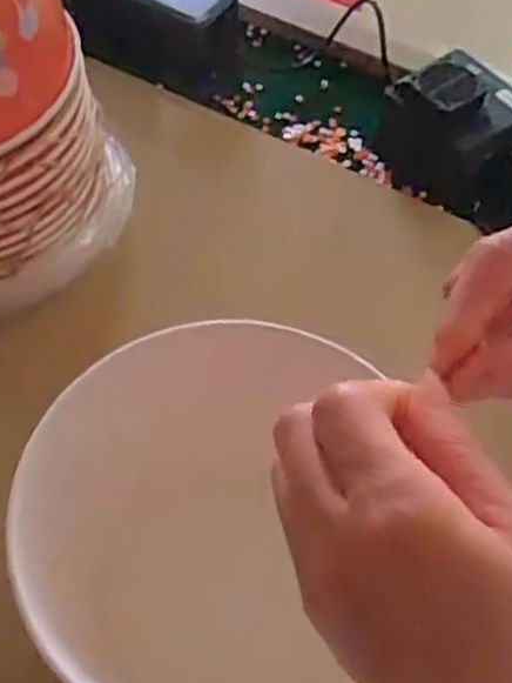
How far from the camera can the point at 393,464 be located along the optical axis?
0.629 feet

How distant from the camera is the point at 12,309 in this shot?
48.5 centimetres

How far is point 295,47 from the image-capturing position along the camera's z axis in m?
0.617

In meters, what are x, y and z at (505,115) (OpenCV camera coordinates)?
(0.161, -0.144, 0.534)

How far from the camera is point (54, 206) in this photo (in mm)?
442

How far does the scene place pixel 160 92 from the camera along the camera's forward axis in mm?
576

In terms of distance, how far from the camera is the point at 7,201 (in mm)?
417

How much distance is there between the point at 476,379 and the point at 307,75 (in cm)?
44.6

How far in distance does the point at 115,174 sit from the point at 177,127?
8.3cm

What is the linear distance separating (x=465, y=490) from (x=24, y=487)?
0.511ft

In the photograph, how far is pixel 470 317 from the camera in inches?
9.31

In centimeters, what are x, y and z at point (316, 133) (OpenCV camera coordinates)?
(4.1, -14.8, 57.8)

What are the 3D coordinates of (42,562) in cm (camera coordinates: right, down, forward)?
(-7.8, 8.1, 25.8)

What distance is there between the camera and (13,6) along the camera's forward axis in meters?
0.357

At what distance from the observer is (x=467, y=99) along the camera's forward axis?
0.528 m
